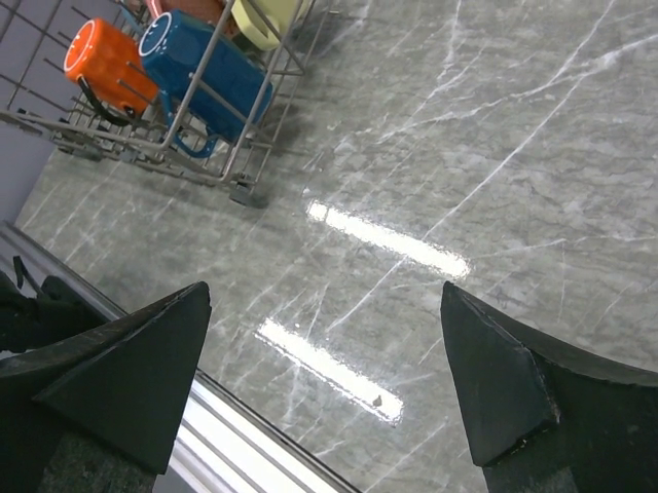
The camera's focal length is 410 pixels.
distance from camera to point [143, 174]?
56.4 cm
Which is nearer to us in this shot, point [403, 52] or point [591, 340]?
point [591, 340]
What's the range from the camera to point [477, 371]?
10.9 cm
